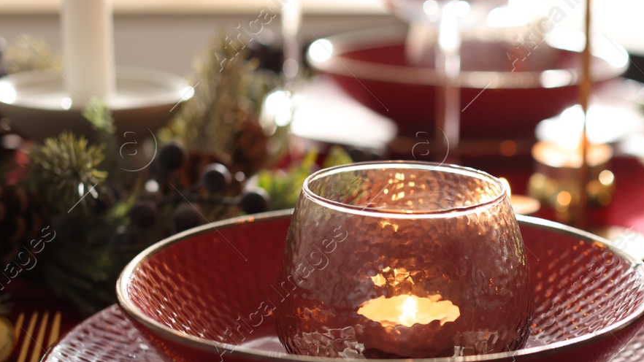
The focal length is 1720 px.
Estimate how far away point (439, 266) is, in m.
0.626
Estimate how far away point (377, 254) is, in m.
0.622
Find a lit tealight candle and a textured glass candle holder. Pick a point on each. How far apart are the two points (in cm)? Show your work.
Lit tealight candle: at (409, 310), depth ≈ 62.7 cm
Textured glass candle holder: at (402, 265), depth ≈ 62.3 cm
Difference in the image plane ≈ 1.7 cm
Depth difference = 62.7 - 62.3 = 0.4 cm
Straight-line distance = √(difference in the image plane² + depth difference²) = √(1.7² + 0.4²) = 1.7 cm
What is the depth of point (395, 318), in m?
0.628
